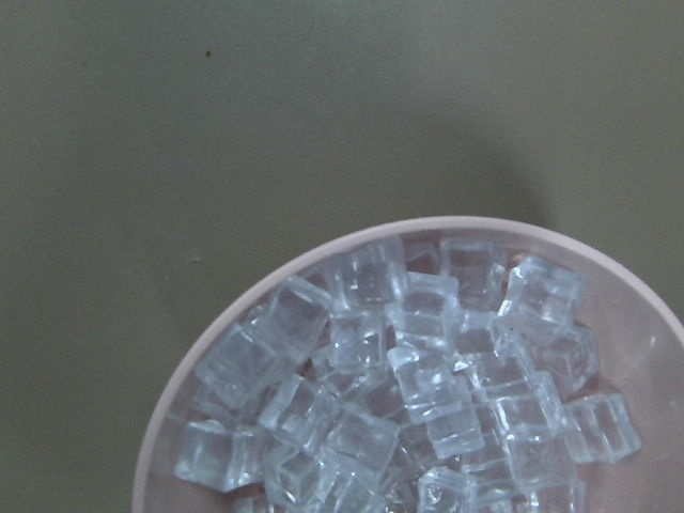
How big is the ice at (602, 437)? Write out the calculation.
Real span ≈ 2.7 cm
Opposite edges: (589, 397), (610, 462)
Apparent span = √((610 − 589)² + (462 − 397)²) = 68 px
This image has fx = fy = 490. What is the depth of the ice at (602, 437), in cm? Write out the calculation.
Depth = focal length × real span / apparent span = 490 × 2.7 / 68 = 19.5 cm
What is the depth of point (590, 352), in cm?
19.9
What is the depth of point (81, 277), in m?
0.24
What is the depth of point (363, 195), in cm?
24.0
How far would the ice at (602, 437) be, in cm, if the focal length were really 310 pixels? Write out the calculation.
Depth = focal length × real span / apparent span = 310 × 2.7 / 68 = 12.3 cm
